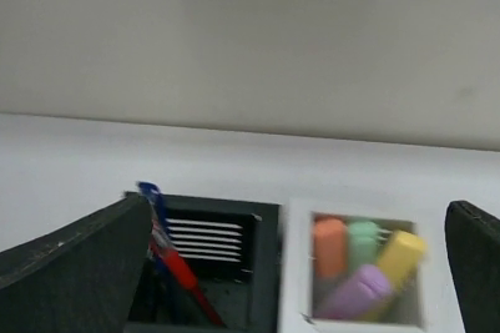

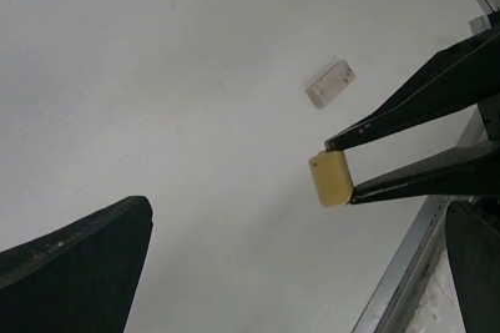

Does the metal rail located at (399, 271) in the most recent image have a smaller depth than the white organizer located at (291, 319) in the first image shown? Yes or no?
no

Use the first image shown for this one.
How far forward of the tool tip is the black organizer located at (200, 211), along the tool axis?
9.5 cm

